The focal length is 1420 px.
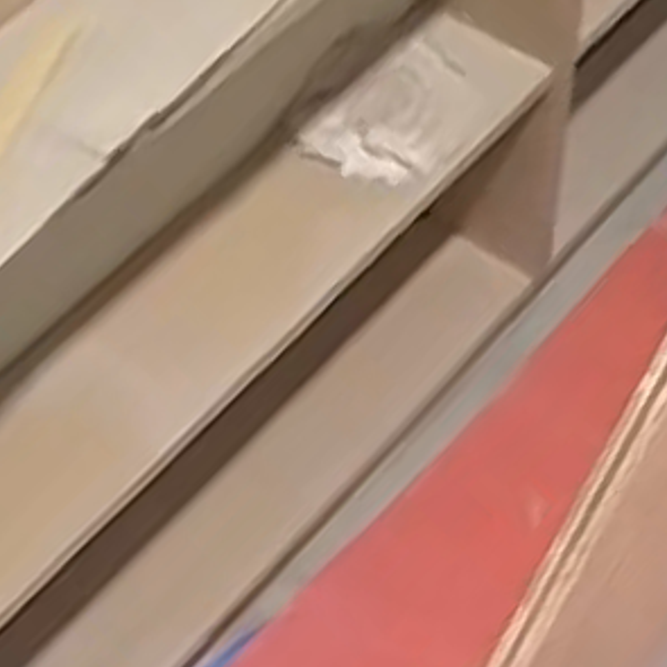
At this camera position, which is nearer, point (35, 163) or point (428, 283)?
point (35, 163)

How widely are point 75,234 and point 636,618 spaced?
2.807 feet

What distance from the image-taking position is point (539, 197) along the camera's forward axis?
169.7cm

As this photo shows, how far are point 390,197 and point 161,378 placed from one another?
0.297 m

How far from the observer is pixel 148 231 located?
4.404 feet

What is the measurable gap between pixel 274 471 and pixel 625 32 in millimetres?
825

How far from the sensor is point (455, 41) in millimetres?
1410

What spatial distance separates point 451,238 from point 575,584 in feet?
4.100

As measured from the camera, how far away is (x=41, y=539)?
3.865 feet

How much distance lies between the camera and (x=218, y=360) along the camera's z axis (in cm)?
125.6

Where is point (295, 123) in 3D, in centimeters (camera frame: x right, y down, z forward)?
(-3.9, -21.6, 146.2)

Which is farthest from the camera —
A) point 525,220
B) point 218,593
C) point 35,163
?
point 525,220

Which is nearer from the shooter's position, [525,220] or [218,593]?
[218,593]

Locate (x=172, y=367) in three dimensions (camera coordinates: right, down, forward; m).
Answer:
(-0.140, 0.030, 1.244)

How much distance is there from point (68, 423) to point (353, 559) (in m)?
0.584

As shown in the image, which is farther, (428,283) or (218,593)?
(428,283)

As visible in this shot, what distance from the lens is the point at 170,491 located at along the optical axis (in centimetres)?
164.6

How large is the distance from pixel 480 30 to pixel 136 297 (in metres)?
0.454

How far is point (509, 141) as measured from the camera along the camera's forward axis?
1.639 meters

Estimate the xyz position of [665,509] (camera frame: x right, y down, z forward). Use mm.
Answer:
(120, 64, 512)

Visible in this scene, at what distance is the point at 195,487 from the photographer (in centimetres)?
165.5

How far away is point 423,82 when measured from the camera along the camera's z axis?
4.612ft

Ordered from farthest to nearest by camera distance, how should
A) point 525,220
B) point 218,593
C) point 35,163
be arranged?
point 525,220 → point 218,593 → point 35,163
